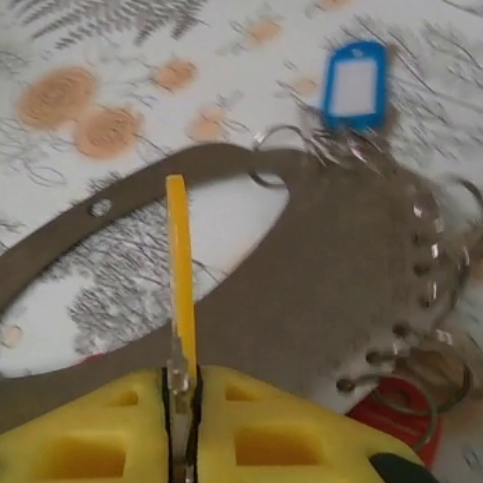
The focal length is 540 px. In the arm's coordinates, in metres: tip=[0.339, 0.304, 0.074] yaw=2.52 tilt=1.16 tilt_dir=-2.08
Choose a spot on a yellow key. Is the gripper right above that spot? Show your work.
Yellow key: at (179, 260)
Spot straight below the gripper: (240, 473)
Gap right in the picture ≈ 0.007 m (as if seen from straight overhead; perspective puts the point's pixel left of the landing spot)
Gap up in the picture ≈ 0.011 m
Picture right, in the arm's axes = (cos(yaw), sin(yaw)) = (cos(2.52), sin(2.52)) = (-0.813, 0.582)
Picture up, in the arm's axes = (-sin(yaw), cos(yaw)) = (-0.582, -0.813)
Move = gap right × picture right + gap up × picture up = 0.007 × (-0.813, 0.582) + 0.011 × (-0.582, -0.813) = (-0.012, -0.005) m
Goal = tip + move = (0.339, 0.304) + (-0.012, -0.005) = (0.327, 0.299) m
Length of the move = √((-0.012)² + (-0.005)²) = 0.013 m
Lined up (within 0.02 m)? 0.013 < 0.02, so yes
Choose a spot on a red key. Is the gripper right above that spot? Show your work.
Red key: at (389, 413)
Spot straight below the gripper: (240, 473)
Gap right in the picture ≈ 0.038 m
Gap up in the picture ≈ 0.010 m
Picture right, in the arm's axes = (cos(yaw), sin(yaw)) = (cos(2.52), sin(2.52)) = (-0.813, 0.582)
Picture up, in the arm's axes = (-sin(yaw), cos(yaw)) = (-0.582, -0.813)
Move = gap right × picture right + gap up × picture up = 0.038 × (-0.813, 0.582) + 0.010 × (-0.582, -0.813) = (-0.037, 0.014) m
Goal = tip + move = (0.339, 0.304) + (-0.037, 0.014) = (0.302, 0.318) m
Length of the move = √((-0.037)² + 0.014²) = 0.040 m
Lined up (within 0.02 m)? 0.040 ≥ 0.02, so no
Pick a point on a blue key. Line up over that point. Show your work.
Blue key: at (356, 87)
Spot straight below the gripper: (240, 473)
Gap right in the picture ≈ 0.057 m
Gap up in the picture ≈ 0.126 m
Picture right, in the arm's axes = (cos(yaw), sin(yaw)) = (cos(2.52), sin(2.52)) = (-0.813, 0.582)
Picture up, in the arm's axes = (-sin(yaw), cos(yaw)) = (-0.582, -0.813)
Move = gap right × picture right + gap up × picture up = 0.057 × (-0.813, 0.582) + 0.126 × (-0.582, -0.813) = (-0.120, -0.069) m
Goal = tip + move = (0.339, 0.304) + (-0.120, -0.069) = (0.219, 0.235) m
Length of the move = √((-0.120)² + (-0.069)²) = 0.138 m
Lined up before moving (within 0.02 m)? 0.138 ≥ 0.02, so no
